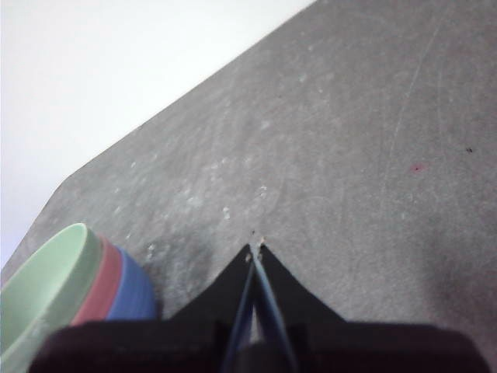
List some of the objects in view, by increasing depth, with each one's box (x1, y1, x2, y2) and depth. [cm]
1. pink bowl: [71, 237, 122, 326], 26.6 cm
2. blue bowl: [106, 247, 157, 320], 29.3 cm
3. green bowl: [0, 224, 102, 373], 36.2 cm

